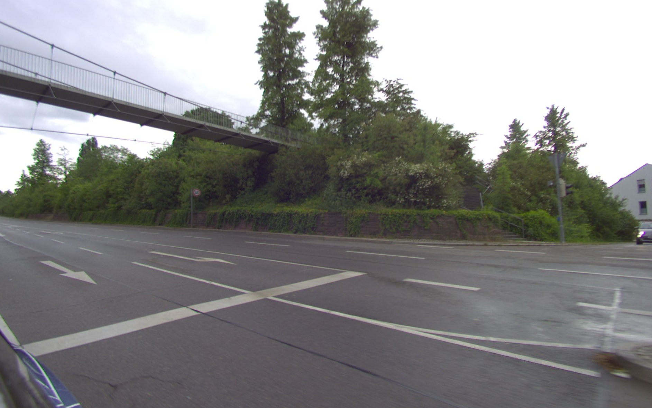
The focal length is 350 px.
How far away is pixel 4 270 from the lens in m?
9.16

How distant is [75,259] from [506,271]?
12.7m

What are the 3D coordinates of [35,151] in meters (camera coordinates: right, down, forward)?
(-67.22, -11.88, 78.26)

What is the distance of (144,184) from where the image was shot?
34915 mm

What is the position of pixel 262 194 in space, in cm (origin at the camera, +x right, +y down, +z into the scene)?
(-484, -71, 2613)

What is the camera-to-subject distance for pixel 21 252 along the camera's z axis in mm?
13087

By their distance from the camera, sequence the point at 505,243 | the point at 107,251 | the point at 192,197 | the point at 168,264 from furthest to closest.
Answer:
the point at 192,197, the point at 505,243, the point at 107,251, the point at 168,264

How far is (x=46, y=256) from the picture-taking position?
11829mm

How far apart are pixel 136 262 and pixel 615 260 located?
13.8m

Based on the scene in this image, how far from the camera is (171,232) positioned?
89.1 feet

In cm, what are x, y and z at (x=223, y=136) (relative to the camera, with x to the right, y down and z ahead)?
(-690, -439, 2315)

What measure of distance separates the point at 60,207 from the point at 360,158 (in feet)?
186

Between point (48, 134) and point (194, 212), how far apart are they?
36.6 feet

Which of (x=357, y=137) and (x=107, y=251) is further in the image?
(x=357, y=137)

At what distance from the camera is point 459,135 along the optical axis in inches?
1038

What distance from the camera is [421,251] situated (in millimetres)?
13037

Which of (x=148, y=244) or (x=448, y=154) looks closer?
(x=148, y=244)

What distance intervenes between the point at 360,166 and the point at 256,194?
1140 cm

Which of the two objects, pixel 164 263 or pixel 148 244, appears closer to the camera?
pixel 164 263

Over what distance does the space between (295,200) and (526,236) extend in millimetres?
13326

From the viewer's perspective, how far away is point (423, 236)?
1626cm

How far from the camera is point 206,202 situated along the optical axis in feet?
96.3

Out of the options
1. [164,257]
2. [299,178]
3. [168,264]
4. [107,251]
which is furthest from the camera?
[299,178]
